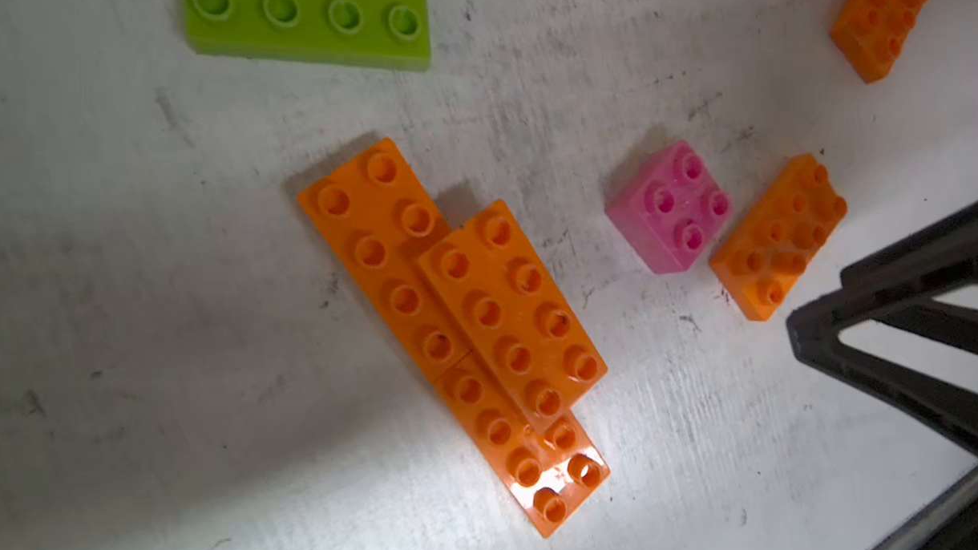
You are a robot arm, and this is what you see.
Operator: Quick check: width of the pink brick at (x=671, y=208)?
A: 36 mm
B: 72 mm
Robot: A
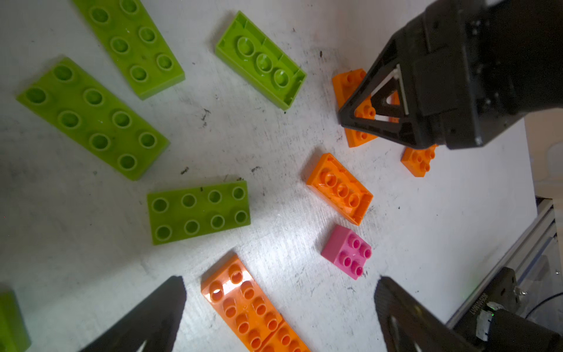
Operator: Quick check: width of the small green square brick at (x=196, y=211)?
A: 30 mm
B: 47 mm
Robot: A
